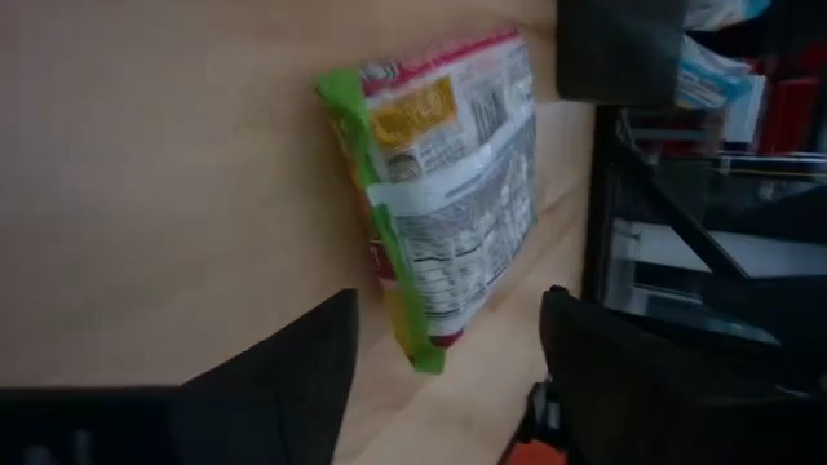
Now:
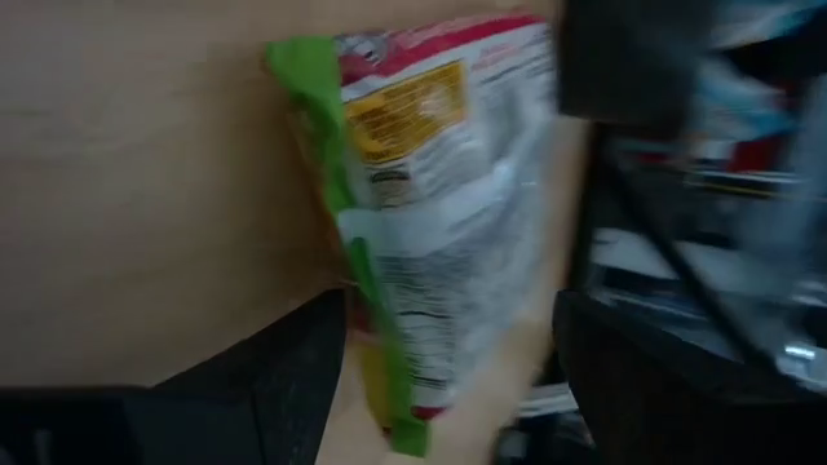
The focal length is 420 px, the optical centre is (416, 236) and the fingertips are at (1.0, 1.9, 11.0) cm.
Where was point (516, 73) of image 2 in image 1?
[498, 79]
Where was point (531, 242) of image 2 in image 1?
[523, 211]
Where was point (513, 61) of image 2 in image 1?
[495, 70]
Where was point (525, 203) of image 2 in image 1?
[512, 178]
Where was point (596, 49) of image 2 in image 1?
[585, 41]
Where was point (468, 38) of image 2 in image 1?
[457, 57]
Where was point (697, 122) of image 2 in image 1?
[680, 95]
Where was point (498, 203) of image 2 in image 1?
[483, 175]
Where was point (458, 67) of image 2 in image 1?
[449, 79]
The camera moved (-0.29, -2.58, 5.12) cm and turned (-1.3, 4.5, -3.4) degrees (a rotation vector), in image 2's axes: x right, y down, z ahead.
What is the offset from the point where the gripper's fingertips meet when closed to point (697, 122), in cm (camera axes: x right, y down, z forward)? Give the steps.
In image 1: (680, 95)
Lens distortion: small
Without the rotation = (680, 95) rotated by (1.3, -4.5, 3.4) degrees = (645, 105)
Shift in x = 645 − 697 = -52 px
Pixels from centre = 645 − 416 = 229 px
Depth = (focal length × move right − pixels from centre × move ahead) ÷ shift = (420 × (-0.29) − 229 × 5.12) ÷ (-52) = (-121.8 − 1172.48) ÷ (-52) = -1294.28 ÷ (-52) = 24.9 cm
Right of the camera ≈ 16.9 cm
Down from the camera ≈ -6.8 cm
Offset = (right, down, depth) − fingertips = (16.9, -6.8, 24.9) − (1.0, 1.9, 11.0) = (15.9, -8.7, 13.9) cm
Between the fingers? no
